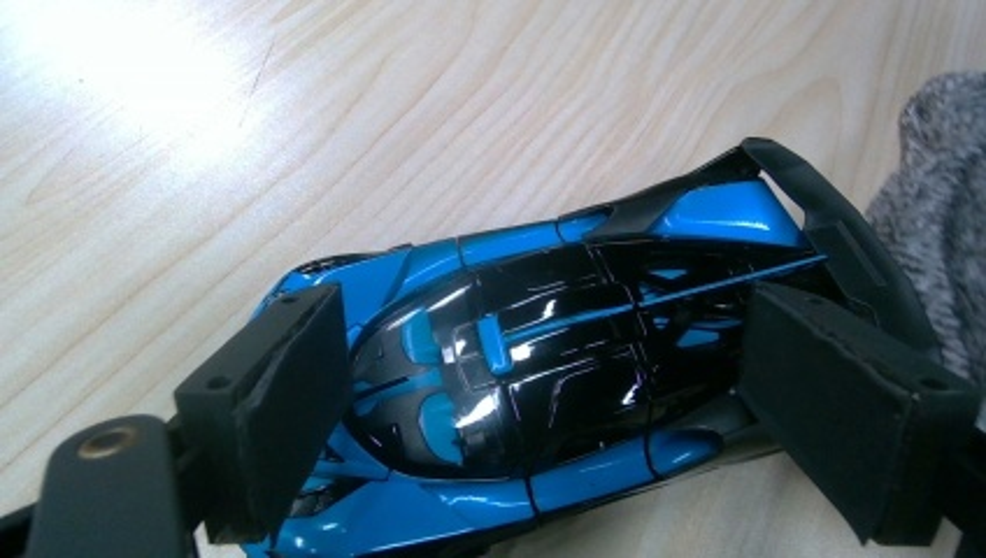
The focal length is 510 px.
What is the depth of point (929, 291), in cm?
13.5
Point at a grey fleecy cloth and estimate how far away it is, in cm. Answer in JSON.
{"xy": [926, 212], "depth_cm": 14.8}
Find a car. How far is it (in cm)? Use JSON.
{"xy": [545, 333], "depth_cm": 9.7}
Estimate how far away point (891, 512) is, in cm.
6.2
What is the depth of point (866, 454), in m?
0.06
